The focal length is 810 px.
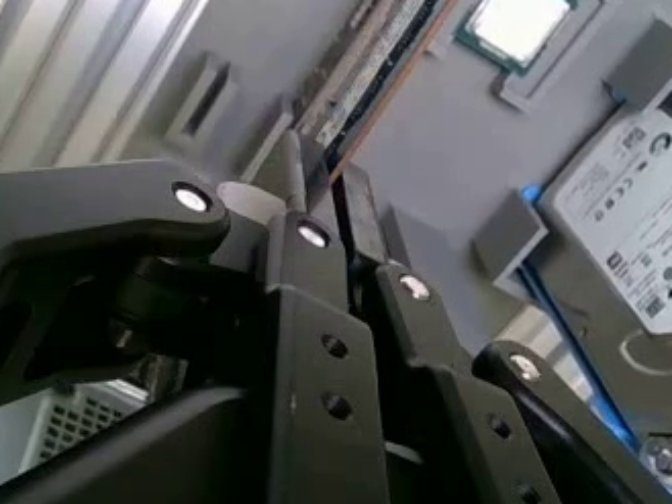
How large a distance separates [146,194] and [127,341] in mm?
19

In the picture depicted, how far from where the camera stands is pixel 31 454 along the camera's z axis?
0.30m

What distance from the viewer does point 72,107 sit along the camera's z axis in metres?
0.34

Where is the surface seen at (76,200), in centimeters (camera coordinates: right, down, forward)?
(-3.1, -0.6, 9.3)

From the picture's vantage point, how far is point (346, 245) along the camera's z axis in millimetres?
132

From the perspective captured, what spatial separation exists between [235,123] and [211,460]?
0.914 ft

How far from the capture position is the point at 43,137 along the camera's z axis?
34.6 cm

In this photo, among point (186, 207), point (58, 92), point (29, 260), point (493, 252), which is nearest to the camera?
point (29, 260)

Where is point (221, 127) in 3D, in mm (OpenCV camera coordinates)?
(-50, -54, 345)

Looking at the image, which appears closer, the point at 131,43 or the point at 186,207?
the point at 186,207

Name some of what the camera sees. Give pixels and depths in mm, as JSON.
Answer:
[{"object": "grey holder tray", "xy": [444, 137], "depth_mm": 357}, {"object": "square processor chip", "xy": [521, 13], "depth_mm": 320}, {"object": "ram", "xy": [415, 3], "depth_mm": 140}]

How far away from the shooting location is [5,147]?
1.138 ft

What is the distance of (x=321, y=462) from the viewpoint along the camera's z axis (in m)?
0.07

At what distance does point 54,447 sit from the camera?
30.5cm

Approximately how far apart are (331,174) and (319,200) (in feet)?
0.04

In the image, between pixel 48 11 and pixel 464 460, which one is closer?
pixel 464 460

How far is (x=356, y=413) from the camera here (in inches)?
3.31
